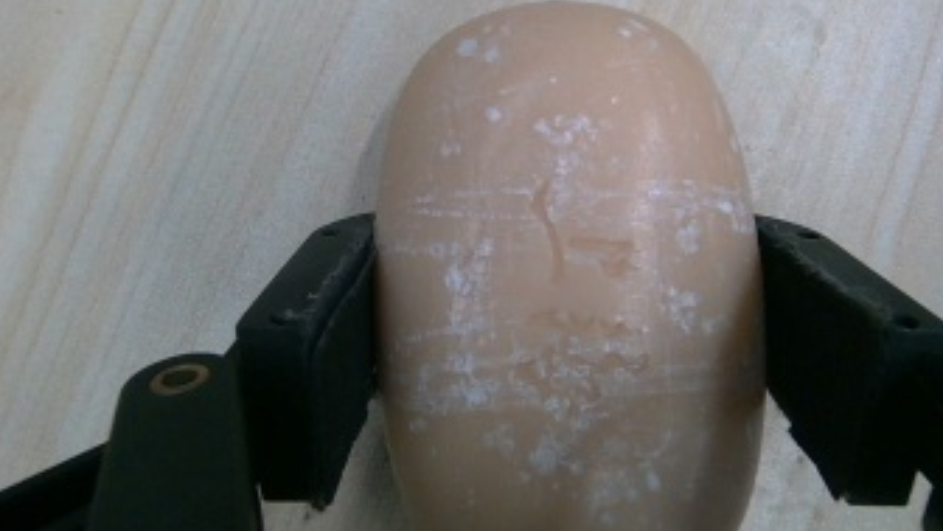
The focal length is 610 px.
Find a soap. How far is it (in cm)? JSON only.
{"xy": [565, 290], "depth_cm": 7.2}
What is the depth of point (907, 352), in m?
0.065
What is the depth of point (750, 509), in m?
0.105
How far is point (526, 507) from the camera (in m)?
0.070
